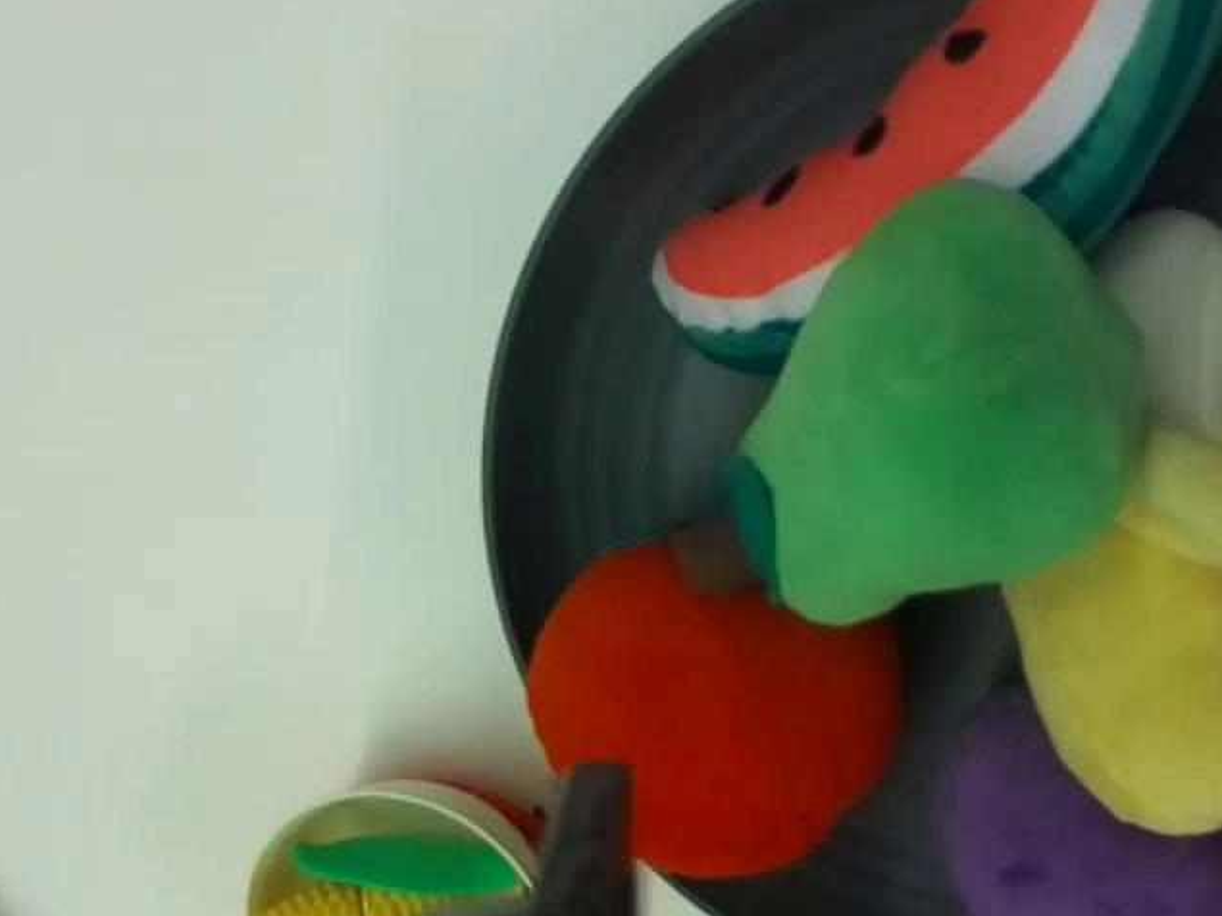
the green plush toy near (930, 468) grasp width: 7.8 cm.
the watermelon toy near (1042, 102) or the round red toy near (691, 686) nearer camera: The watermelon toy.
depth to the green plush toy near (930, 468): 22.3 cm.
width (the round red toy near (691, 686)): 7.9 cm.
